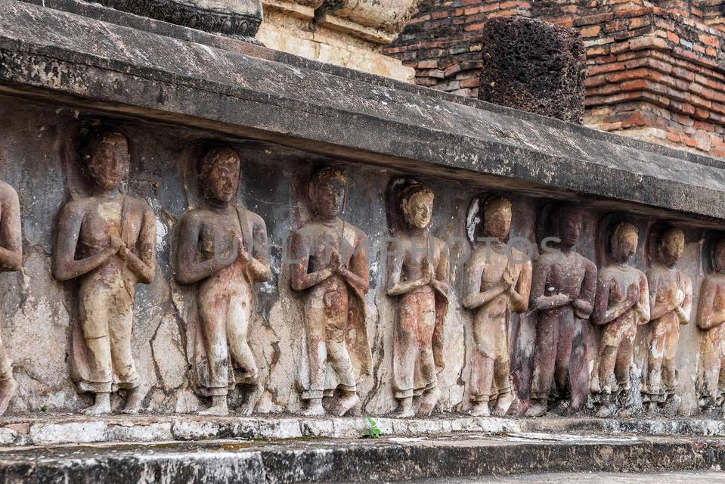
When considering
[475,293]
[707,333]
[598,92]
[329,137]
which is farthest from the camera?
[598,92]

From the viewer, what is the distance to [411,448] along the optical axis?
17.6 ft

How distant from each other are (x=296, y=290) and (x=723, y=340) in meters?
3.20

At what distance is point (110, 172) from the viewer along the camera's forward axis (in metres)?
5.45

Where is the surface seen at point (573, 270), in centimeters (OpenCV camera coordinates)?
(102, 14, 737)

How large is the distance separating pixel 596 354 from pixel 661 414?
65cm

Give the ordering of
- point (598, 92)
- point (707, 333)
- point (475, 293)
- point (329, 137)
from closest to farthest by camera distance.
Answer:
1. point (329, 137)
2. point (475, 293)
3. point (707, 333)
4. point (598, 92)

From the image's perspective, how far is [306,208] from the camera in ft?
20.5

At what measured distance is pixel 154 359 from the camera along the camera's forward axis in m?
5.68

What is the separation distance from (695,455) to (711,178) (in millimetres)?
2010

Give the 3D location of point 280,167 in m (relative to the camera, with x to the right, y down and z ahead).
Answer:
(-0.33, -0.30, 6.15)

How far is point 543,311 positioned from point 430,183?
3.42 ft

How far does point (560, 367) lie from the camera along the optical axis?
7.48m

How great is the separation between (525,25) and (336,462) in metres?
4.10

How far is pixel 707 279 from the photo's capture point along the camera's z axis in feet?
27.5

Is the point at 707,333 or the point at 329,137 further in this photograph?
the point at 707,333

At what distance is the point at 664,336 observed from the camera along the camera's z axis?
316 inches

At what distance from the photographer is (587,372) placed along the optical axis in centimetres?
760

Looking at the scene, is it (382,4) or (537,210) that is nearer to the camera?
(537,210)

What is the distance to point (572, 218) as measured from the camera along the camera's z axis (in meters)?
7.38

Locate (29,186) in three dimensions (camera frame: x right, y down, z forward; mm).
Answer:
(-1155, -193, 5347)

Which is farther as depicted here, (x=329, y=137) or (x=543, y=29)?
(x=543, y=29)

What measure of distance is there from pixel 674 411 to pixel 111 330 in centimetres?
376
